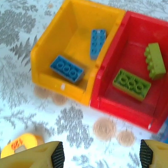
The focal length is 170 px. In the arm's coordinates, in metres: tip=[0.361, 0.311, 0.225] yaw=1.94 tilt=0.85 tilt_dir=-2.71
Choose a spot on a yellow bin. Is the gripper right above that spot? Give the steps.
Yellow bin: at (71, 31)
Spot straight below the gripper: (109, 153)
Offset right in the image ≈ -0.071 m
Offset up in the image ≈ 0.245 m
Image right, in the arm's axes = (cos(yaw), sin(yaw)) = (cos(1.94), sin(1.94)) = (-0.361, 0.933)
Image up, in the arm's axes = (-sin(yaw), cos(yaw)) = (-0.933, -0.361)
Move = offset right × image right + offset up × image up = -0.071 × (-0.361, 0.933) + 0.245 × (-0.933, -0.361) = (-0.203, -0.155) m
Target = tip + move = (0.361, 0.311) + (-0.203, -0.155) = (0.158, 0.156) m
Length of the move = √((-0.203)² + (-0.155)²) = 0.255 m
Lined up (within 0.02 m)? 0.255 ≥ 0.02, so no
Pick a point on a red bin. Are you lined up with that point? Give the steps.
Red bin: at (124, 106)
Spot straight below the gripper: (109, 153)
Offset right in the image ≈ 0.028 m
Offset up in the image ≈ 0.069 m
Image right, in the arm's axes = (cos(yaw), sin(yaw)) = (cos(1.94), sin(1.94)) = (-0.361, 0.933)
Image up, in the arm's axes = (-sin(yaw), cos(yaw)) = (-0.933, -0.361)
Move = offset right × image right + offset up × image up = 0.028 × (-0.361, 0.933) + 0.069 × (-0.933, -0.361) = (-0.074, 0.001) m
Target = tip + move = (0.361, 0.311) + (-0.074, 0.001) = (0.287, 0.312) m
Length of the move = √((-0.074)² + 0.001²) = 0.074 m
Lined up (within 0.02 m)? 0.074 ≥ 0.02, so no
